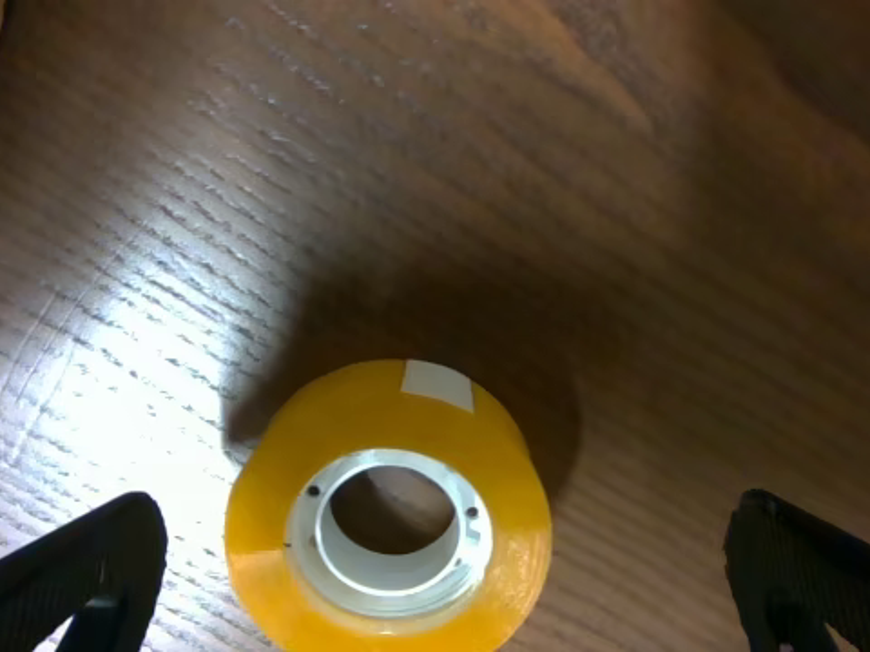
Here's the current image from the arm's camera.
[request] How much reach is still needed along the approach axis to get level with the yellow tape roll at (x=396, y=413) (inches)?
[reply] 0.3 inches
[request] Vertically, in the tool's frame, how far is it from the tool tip's line to the yellow tape roll at (x=396, y=413) (inches)?
[reply] 0.7 inches up
